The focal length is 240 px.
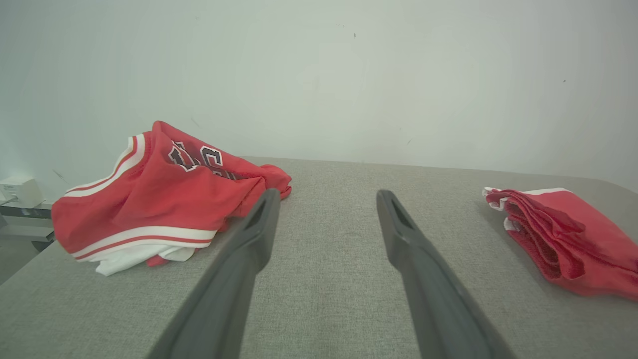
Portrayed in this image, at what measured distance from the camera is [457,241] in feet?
0.952

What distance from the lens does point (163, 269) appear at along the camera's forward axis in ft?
0.783

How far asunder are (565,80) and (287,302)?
86.3cm

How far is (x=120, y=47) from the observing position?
551mm

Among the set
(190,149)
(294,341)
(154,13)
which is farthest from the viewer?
(154,13)

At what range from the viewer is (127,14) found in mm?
522

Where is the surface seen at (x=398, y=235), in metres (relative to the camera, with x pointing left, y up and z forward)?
(-0.029, -0.016, 0.085)

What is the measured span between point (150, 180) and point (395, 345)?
257 millimetres

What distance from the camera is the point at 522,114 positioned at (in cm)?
63.3

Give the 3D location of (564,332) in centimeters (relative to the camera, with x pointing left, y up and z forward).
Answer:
(-22.6, -13.2, 20.6)

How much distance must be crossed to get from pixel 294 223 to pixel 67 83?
0.741 meters

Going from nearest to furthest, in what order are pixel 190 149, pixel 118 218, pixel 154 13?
1. pixel 118 218
2. pixel 190 149
3. pixel 154 13

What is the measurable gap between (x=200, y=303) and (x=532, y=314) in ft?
0.970

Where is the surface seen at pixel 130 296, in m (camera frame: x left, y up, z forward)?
(0.173, -0.099, 0.215)

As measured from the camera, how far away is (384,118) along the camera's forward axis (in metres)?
0.637

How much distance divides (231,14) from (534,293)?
0.710 m

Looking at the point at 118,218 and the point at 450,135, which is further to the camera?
the point at 450,135

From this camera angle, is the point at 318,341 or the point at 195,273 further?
the point at 195,273

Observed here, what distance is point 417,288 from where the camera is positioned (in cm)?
7.3

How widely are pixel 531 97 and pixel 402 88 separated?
1.156 feet

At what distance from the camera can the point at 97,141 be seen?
656 millimetres

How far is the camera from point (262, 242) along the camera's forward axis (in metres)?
0.085
